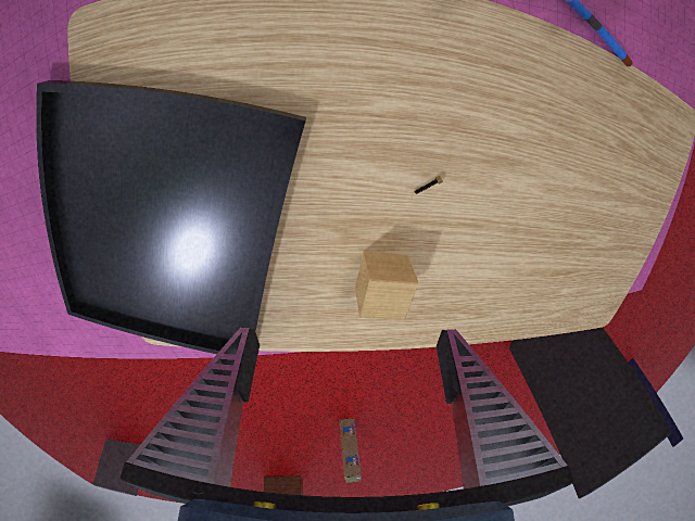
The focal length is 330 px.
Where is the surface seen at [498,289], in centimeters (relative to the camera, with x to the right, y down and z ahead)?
(16.3, 3.1, 32.8)

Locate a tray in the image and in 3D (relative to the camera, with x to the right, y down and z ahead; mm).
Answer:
[162,206], at (-152, -44, 238)

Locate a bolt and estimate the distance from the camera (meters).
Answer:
(429, 185), 0.249 meters

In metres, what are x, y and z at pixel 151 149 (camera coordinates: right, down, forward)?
(-0.149, -0.085, 0.210)

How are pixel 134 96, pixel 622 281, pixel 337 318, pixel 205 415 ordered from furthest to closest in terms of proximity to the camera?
pixel 622 281, pixel 337 318, pixel 134 96, pixel 205 415

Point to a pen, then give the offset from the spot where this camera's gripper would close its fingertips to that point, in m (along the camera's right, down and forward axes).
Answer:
(601, 30), offset (0.212, -0.220, 0.054)

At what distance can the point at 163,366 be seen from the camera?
59.81 inches

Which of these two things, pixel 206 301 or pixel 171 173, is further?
pixel 206 301

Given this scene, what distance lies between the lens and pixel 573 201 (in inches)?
10.71

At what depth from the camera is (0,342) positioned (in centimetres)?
32.3

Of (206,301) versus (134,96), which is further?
(206,301)

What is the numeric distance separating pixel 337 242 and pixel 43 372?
266.2 cm

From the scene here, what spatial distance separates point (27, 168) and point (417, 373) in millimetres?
1800

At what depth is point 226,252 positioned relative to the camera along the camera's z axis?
10.59 inches

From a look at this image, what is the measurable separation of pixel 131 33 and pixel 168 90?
5.8 cm

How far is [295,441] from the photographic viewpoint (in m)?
2.08

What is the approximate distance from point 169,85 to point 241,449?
2615mm

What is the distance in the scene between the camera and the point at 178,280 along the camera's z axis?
0.28 metres

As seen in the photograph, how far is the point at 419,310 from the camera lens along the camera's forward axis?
33.3 cm

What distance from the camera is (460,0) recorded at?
171mm

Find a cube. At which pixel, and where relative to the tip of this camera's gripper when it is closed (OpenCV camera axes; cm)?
(384, 286), offset (2.9, -0.8, 14.1)
